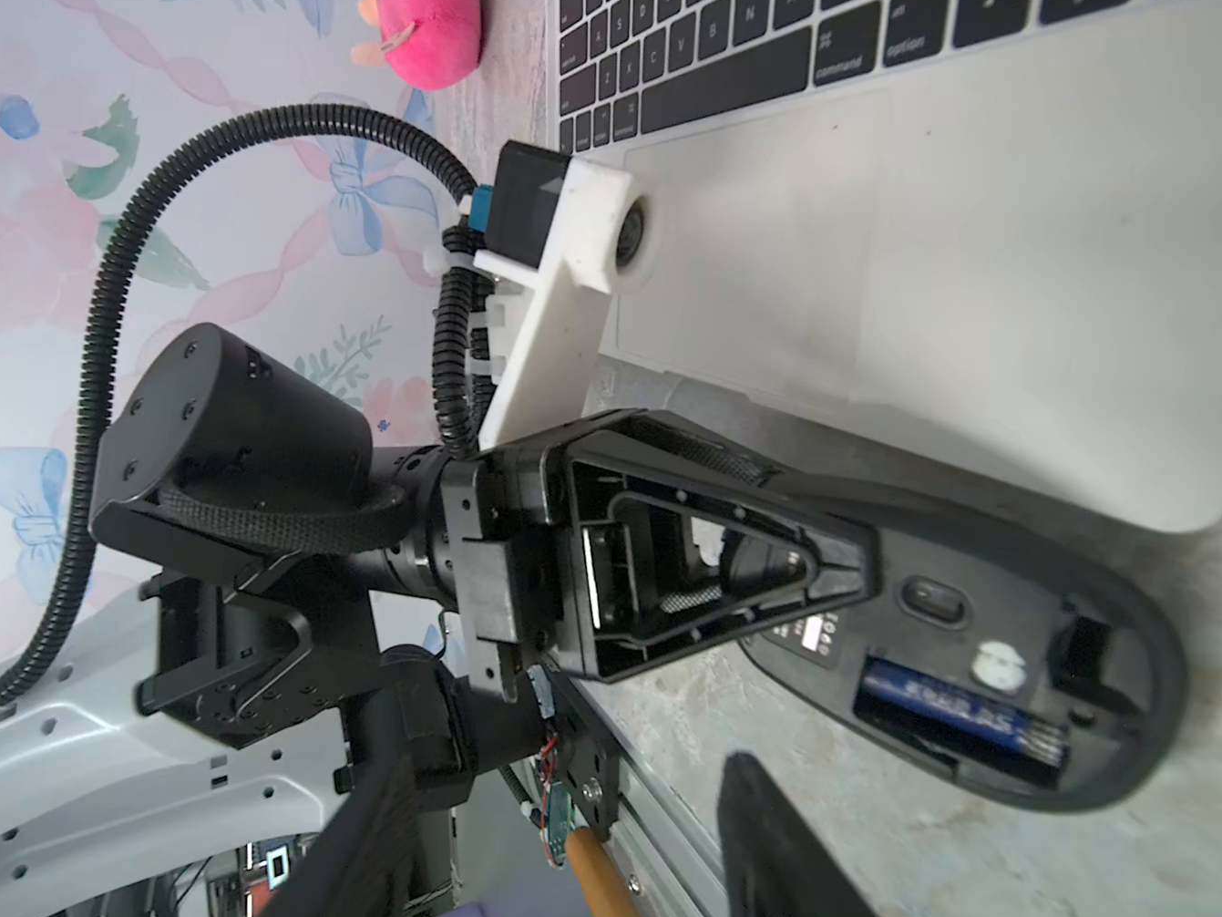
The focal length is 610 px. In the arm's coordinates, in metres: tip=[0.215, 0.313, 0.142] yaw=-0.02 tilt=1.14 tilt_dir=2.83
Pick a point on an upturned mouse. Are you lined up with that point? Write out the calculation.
Upturned mouse: pixel (1148, 677)
Going straight down, the gripper lands at: (967, 645)
Gap right in the picture ~ 0.025 m
Gap up in the picture ~ 0.003 m
Picture right, in the arm's axes = (cos(yaw), sin(yaw)) = (cos(-0.02), sin(-0.02)) = (1.000, -0.020)
Picture up, in the arm's axes = (-sin(yaw), cos(yaw)) = (0.020, 1.000)
Move = gap right * picture right + gap up * picture up = 0.025 * (1.000, -0.020) + 0.003 * (0.020, 1.000) = (0.025, 0.003) m
Target = tip + move = (0.215, 0.313) + (0.025, 0.003) = (0.240, 0.316) m
Length of the move = sqrt(0.025**2 + 0.003**2) = 0.025 m
Lined up (within 0.02 m)? 0.025 >= 0.02, so no
